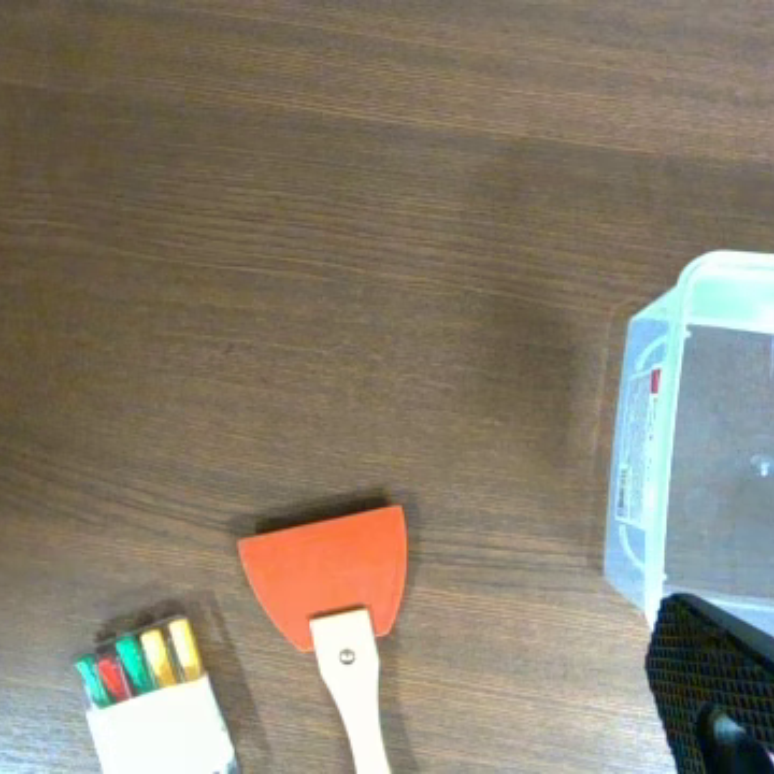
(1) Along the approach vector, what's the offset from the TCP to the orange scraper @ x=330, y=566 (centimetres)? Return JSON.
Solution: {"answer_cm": 24.8}
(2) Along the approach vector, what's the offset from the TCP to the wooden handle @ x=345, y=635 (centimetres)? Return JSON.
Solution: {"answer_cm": 22.5}
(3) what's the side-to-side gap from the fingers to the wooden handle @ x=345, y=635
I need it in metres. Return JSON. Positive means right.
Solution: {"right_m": 0.011}
